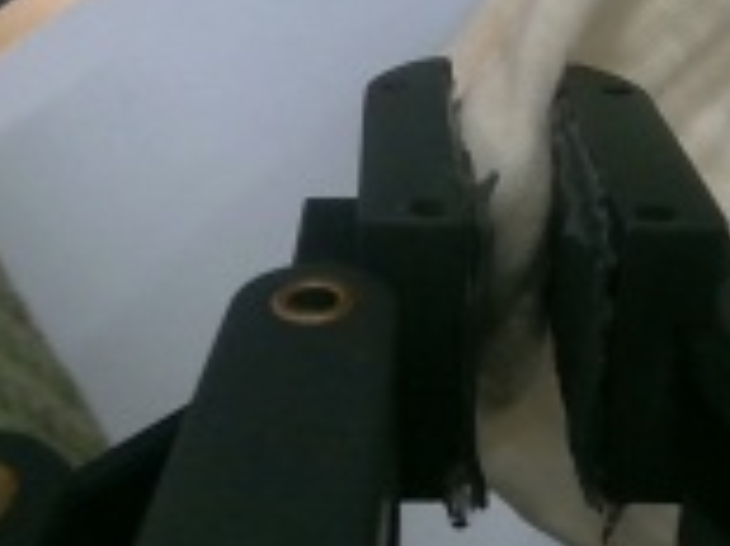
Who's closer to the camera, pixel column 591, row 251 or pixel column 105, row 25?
In the depth comparison of pixel column 591, row 251 and pixel column 105, row 25, the closer one is pixel column 591, row 251.
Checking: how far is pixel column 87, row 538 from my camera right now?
Along the camera's viewing axis, pixel column 87, row 538 is 6.6 centimeters out.
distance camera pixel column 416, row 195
Pixel column 416, row 195 is at a depth of 8.7 centimeters.
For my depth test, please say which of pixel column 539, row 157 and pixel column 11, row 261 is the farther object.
Of pixel column 539, row 157 and pixel column 11, row 261, the more remote from the camera is pixel column 11, row 261.
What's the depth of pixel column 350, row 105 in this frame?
The range from the camera to pixel column 350, row 105 is 31.6 centimeters.
